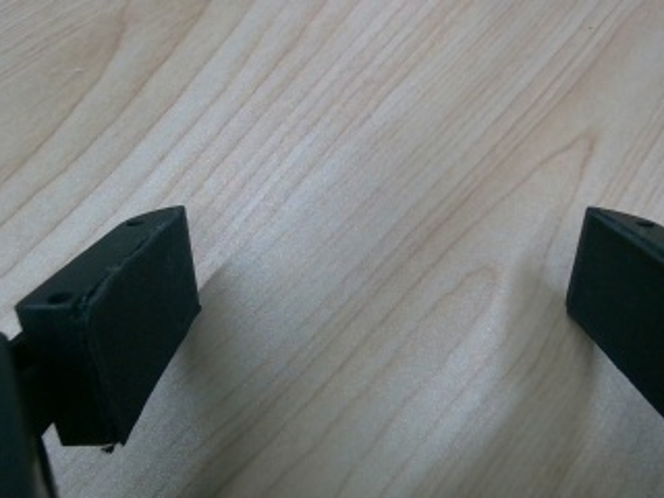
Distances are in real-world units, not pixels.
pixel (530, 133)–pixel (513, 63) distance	1.0 inches
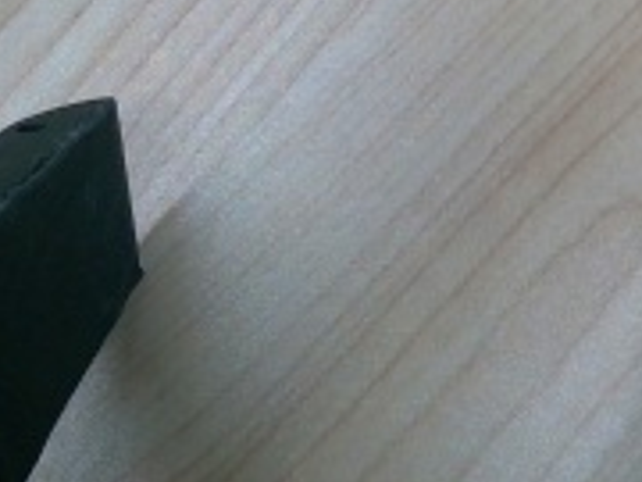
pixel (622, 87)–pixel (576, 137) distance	0.4 inches
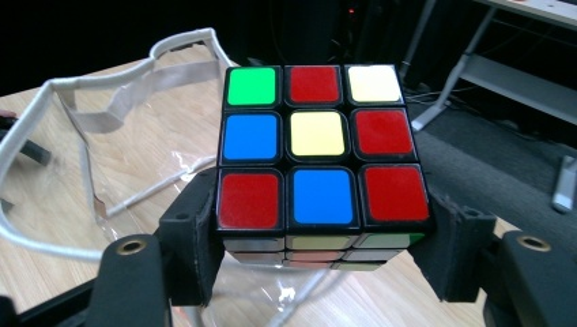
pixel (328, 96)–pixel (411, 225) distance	1.8 inches
